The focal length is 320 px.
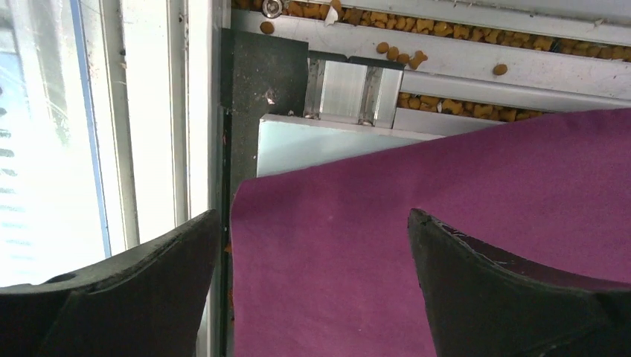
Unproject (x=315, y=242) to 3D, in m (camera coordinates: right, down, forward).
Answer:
(-0.001, 0.035, 0.179)

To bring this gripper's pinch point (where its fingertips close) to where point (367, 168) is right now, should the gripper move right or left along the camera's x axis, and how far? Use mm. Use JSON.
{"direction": "right", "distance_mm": 28}

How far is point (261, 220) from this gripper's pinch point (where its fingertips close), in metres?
0.038

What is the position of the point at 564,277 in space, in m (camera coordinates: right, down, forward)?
(0.057, 0.022, 0.073)

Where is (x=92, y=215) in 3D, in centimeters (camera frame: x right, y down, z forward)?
(-12.7, 2.0, 17.9)

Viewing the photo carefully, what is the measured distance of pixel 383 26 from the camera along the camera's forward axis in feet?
0.606

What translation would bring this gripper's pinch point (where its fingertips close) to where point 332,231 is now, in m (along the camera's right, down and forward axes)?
(0.010, 0.011, 0.027)

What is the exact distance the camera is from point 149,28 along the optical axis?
0.480 feet

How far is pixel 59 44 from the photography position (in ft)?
0.486

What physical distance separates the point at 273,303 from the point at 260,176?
8.2 centimetres

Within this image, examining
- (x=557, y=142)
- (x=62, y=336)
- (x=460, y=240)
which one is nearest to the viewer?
(x=62, y=336)

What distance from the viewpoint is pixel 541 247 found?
175 millimetres

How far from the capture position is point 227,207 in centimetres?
19.4

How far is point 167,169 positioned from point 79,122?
1.91 inches

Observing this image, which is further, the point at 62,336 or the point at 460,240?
the point at 460,240

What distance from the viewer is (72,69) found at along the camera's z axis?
0.152 m

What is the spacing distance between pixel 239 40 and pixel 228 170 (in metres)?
0.071

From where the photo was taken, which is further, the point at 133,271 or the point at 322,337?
the point at 322,337

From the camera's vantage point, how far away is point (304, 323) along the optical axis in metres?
0.200

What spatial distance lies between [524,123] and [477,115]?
1.00 inches

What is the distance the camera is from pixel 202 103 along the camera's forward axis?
0.158 meters

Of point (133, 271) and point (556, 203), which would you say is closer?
point (133, 271)

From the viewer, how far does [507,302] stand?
0.238 feet

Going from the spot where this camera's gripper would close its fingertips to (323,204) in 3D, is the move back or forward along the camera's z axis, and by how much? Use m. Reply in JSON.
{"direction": "forward", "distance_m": 0.021}

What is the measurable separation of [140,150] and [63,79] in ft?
0.154

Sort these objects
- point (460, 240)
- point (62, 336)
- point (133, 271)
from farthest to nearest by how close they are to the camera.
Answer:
point (460, 240)
point (133, 271)
point (62, 336)

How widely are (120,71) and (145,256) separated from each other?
107 millimetres
